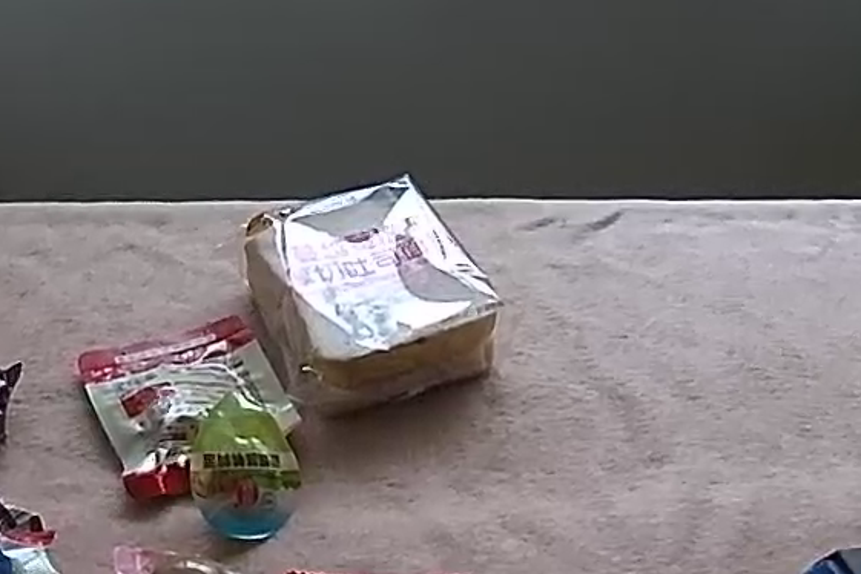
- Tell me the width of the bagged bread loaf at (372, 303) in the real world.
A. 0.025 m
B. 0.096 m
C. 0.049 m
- B
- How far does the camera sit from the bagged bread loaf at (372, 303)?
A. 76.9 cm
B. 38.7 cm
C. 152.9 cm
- B
